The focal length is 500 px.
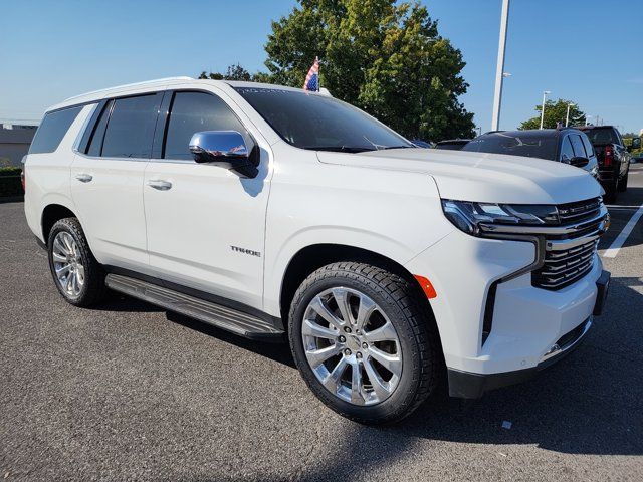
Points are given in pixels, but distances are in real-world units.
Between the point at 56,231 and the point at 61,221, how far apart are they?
0.14 m

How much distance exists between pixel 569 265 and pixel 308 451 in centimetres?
154

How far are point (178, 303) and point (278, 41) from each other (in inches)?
1278

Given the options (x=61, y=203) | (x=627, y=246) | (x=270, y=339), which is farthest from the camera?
(x=627, y=246)

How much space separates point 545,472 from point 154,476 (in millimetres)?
1741

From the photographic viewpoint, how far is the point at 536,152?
667 cm

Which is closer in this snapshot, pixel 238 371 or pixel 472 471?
pixel 472 471

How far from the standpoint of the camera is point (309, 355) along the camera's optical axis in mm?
2715

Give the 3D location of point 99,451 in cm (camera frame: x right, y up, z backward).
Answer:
(-105, -100, -237)

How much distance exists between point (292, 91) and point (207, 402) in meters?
2.23

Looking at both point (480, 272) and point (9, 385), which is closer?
point (480, 272)

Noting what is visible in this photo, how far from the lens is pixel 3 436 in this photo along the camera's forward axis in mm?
2490

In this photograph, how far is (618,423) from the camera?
2623 mm

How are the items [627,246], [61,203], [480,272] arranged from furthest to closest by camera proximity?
[627,246] > [61,203] > [480,272]

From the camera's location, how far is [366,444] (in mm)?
2455

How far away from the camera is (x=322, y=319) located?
2729 millimetres

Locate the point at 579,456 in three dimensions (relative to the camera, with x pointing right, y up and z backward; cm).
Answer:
(121, -101, -236)

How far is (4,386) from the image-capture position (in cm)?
302

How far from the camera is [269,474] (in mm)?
2230

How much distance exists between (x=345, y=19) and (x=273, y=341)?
32.2 m

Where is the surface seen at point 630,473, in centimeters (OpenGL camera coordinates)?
(137, -103, -223)

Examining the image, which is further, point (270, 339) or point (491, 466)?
point (270, 339)

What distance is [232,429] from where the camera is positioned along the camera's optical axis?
8.45ft
